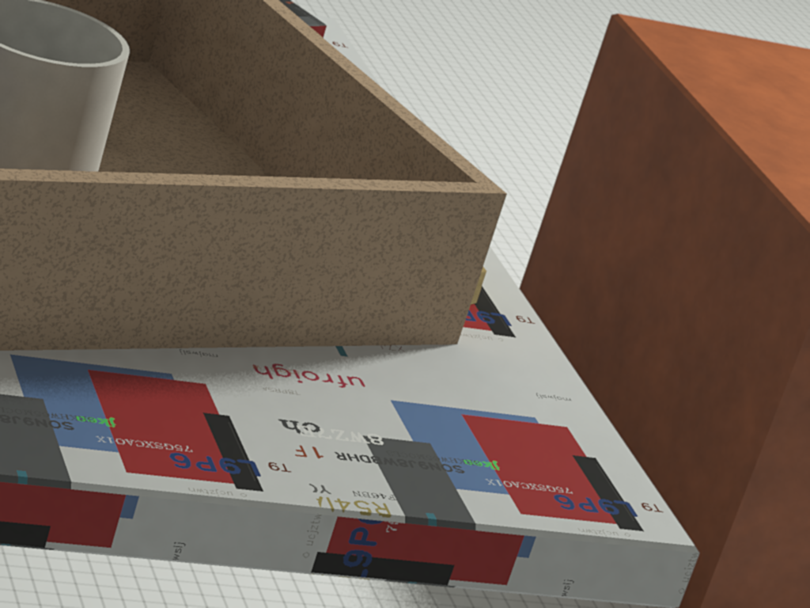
The distance from the camera to point (33, 222) is 106.0 centimeters.
From the viewpoint of this photo, point (482, 161) is 332.7 centimeters away.
The distance between the lens and point (43, 17) is 121.0 centimeters.
Point (462, 216) appears at a camera distance of 117.7 centimeters.
Of point (596, 228) and point (175, 293), the one farther from the camera is point (596, 228).
Along the camera's viewing axis, point (372, 191) is 114.3 centimeters out.
